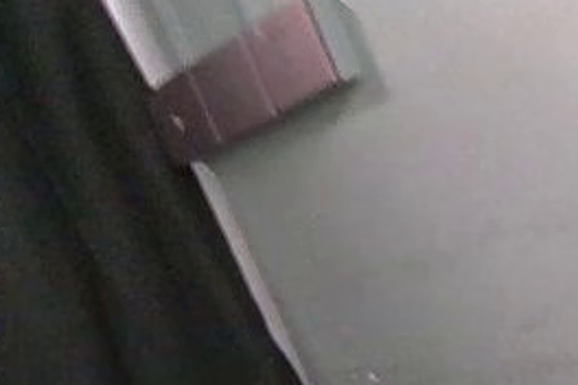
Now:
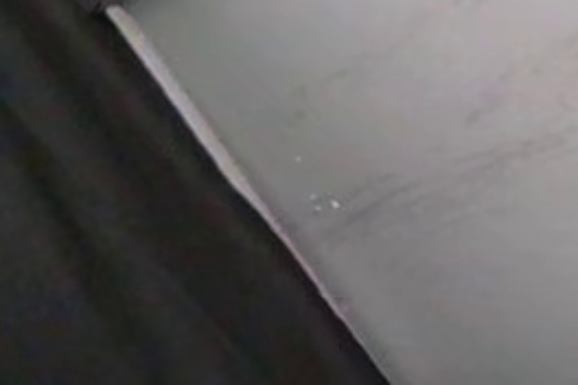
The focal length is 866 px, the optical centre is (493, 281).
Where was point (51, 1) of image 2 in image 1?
[146, 150]
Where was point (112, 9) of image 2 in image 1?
[199, 167]
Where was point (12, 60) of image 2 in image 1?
[98, 198]
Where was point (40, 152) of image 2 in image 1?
[104, 285]
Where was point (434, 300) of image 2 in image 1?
out of view
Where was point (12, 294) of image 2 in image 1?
out of view
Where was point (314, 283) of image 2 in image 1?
out of view
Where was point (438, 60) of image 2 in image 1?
[504, 271]
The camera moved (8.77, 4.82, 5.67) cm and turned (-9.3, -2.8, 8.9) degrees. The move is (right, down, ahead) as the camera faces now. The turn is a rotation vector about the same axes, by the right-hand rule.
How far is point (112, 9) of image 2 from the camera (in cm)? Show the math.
In image 1: (199, 167)
Lens distortion: small
With the camera's turn undone = (199, 167) rotated by (9.3, 2.8, -8.9) degrees = (212, 68)
Disparity in x = 212 − 112 = 100 px
Pixels from centre = 212 − 493 = -281 px
Depth = (focal length × move right − pixels from centre × move ahead) ÷ disparity = (866 × 8.77 − (-281) × 5.67) ÷ 100 = (7594.82 − (-1593.27)) ÷ 100 = 9188.09 ÷ 100 = 91.9 cm
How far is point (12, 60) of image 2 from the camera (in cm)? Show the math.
In image 1: (98, 198)
Lens distortion: too large to triangulate
Estimated depth ≈ 87.5 cm
